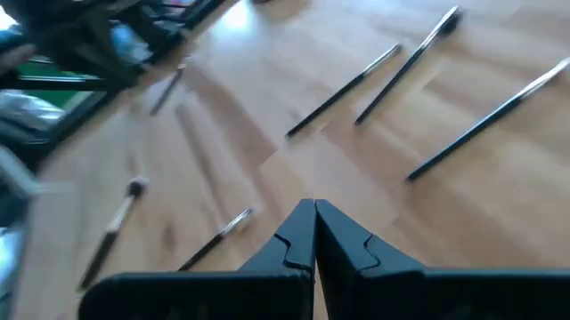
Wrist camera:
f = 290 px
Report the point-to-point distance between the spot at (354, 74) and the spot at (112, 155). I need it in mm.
around 408 mm
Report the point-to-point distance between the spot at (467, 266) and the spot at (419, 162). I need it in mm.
around 81 mm
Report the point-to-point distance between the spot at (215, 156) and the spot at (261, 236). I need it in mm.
around 132 mm
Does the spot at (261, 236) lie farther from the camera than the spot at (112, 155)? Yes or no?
no
